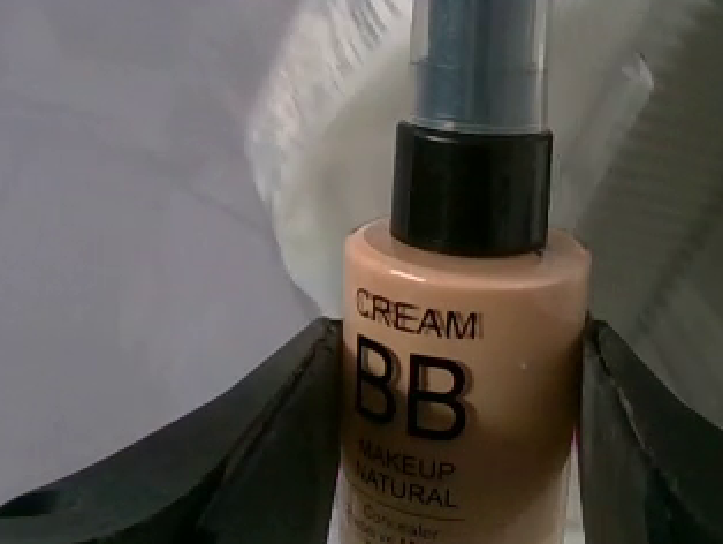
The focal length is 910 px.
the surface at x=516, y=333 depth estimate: 12.0 cm.
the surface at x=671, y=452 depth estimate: 8.8 cm.
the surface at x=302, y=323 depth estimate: 65.8 cm.
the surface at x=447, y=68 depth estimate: 11.9 cm.
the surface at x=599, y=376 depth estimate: 12.0 cm.
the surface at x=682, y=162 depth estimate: 20.3 cm.
